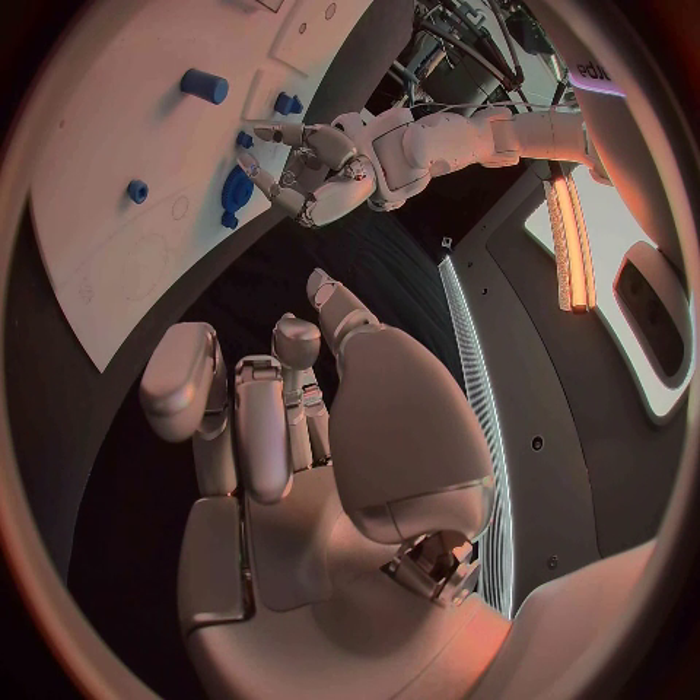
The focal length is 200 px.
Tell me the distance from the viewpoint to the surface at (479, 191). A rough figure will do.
Around 2.0 m.
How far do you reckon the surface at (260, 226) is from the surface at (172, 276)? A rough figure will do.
Around 0.3 m.
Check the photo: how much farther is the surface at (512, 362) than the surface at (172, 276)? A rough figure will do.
Around 1.1 m.
